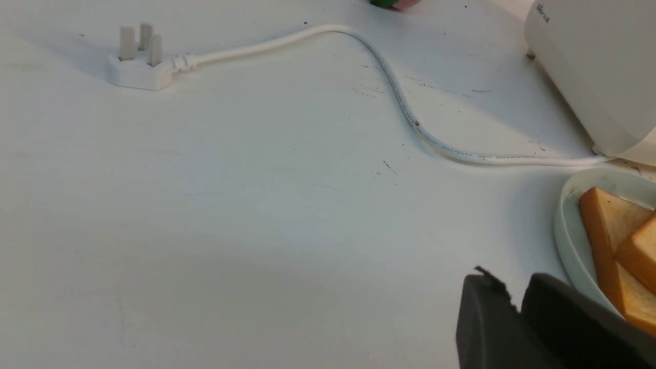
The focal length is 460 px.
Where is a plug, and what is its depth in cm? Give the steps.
Location: (140, 69)
Edges: (128, 87), (161, 42)
Apparent size = sqrt((161 - 128)**2 + (87 - 42)**2) = 56 px
Physical size ~ 3.6 cm
Distance = focal length * physical size / apparent size = 460 * 3.6 / 56 = 29.6 cm
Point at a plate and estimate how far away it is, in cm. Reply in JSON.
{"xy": [625, 185], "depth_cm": 38.0}
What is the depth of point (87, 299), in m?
0.196
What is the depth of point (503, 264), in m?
0.290
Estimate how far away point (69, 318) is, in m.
0.189
